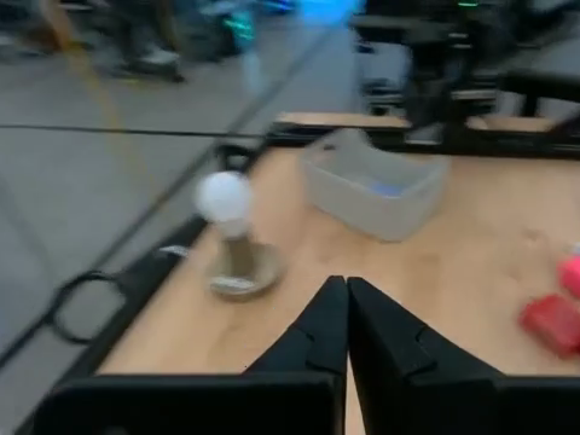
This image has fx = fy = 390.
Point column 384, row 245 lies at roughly 0.54 m from the camera.
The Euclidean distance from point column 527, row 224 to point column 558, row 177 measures 0.15 m.
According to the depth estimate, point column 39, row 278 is 1.83 m from the camera.
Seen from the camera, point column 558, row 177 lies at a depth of 0.63 m.
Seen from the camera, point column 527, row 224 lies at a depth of 0.54 m.
